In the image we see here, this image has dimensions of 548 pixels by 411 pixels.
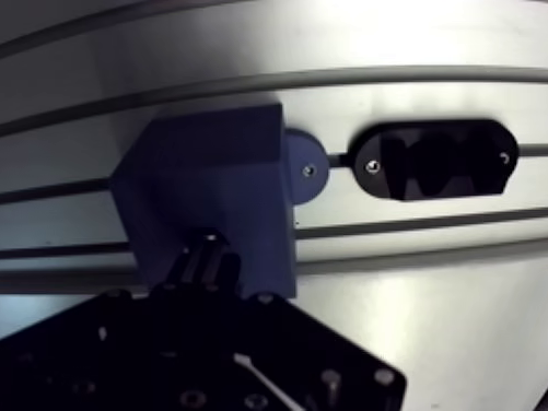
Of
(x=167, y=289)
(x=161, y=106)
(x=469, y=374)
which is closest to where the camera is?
(x=167, y=289)

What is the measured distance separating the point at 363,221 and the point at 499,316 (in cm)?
15.0

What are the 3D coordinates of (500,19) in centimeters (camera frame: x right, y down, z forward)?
(12.2, -10.3, 18.7)

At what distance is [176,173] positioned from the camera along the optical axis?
0.168m

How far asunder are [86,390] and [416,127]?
201 millimetres

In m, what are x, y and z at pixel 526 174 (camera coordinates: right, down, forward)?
(0.164, -0.021, 0.237)

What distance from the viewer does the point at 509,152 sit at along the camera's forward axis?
216mm

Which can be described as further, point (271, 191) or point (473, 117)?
point (473, 117)

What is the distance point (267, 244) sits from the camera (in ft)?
0.600

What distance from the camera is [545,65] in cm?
19.8

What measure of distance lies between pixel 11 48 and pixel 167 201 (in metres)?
0.152

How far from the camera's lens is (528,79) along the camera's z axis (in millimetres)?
208

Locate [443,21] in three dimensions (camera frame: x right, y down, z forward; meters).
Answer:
(0.088, -0.097, 0.192)

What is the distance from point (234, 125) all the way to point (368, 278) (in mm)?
140

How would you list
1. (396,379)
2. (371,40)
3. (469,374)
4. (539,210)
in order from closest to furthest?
1. (396,379)
2. (371,40)
3. (539,210)
4. (469,374)

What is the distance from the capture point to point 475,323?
29.6 cm

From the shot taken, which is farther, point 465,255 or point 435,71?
point 465,255

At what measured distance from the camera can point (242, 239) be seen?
0.182 m

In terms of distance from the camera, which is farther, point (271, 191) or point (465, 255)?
point (465, 255)

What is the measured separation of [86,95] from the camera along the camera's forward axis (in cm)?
21.7

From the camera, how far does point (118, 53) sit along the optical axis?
205 mm

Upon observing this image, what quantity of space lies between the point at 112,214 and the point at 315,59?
0.161 meters

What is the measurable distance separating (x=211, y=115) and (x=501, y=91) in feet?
0.540
